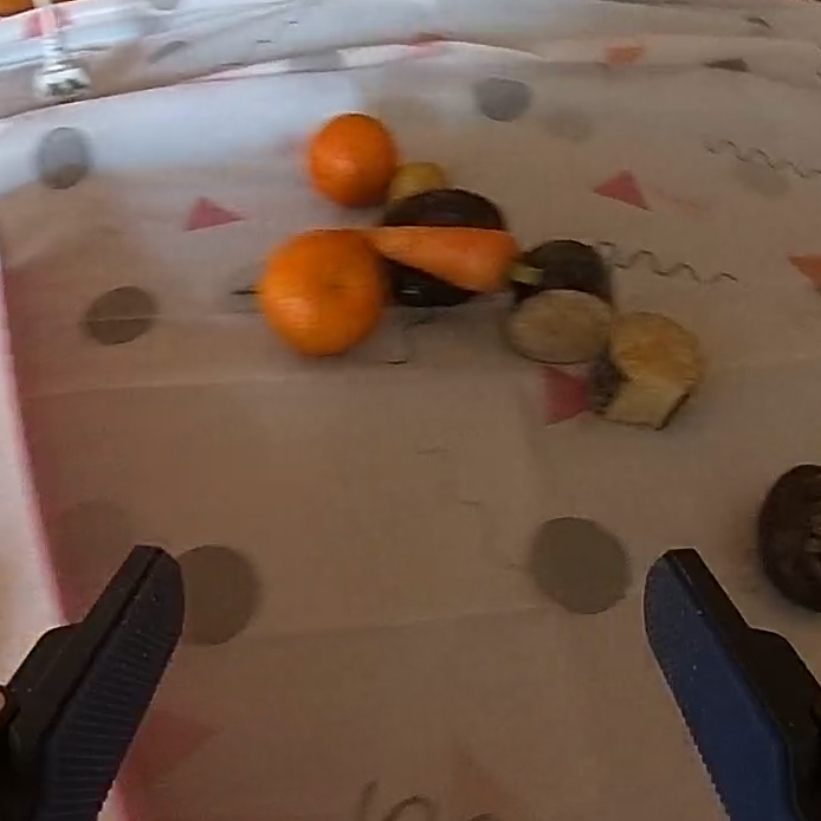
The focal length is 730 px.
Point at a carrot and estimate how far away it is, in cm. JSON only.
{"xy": [466, 257], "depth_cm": 23.2}
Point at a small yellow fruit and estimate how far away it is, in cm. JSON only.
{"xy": [414, 176], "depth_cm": 28.8}
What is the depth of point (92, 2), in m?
0.417
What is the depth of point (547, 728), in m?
0.164
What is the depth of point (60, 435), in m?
0.223
